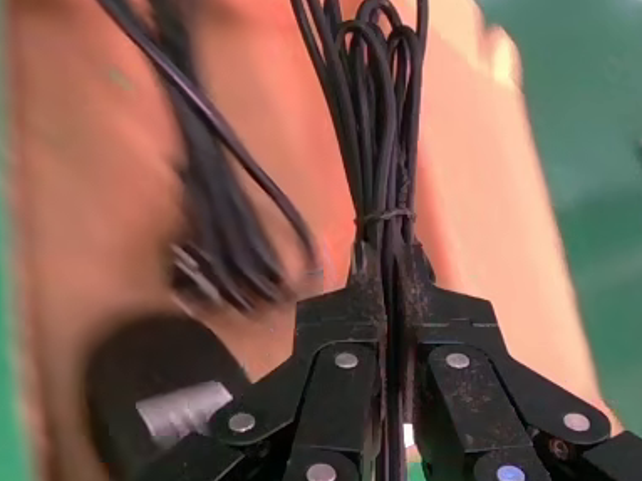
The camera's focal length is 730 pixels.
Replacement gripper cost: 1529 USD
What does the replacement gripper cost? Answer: The replacement gripper costs 1529 USD.
depth of the point at x=238, y=347
Give it in inches. Answer: 14 inches
Give me the depth of the spot at pixel x=153, y=391. Give it in inches. Answer: 12 inches
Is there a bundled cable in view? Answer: Yes, there is.
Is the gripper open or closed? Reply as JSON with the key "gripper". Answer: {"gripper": "closed"}
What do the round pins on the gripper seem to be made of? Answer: Shiny metal
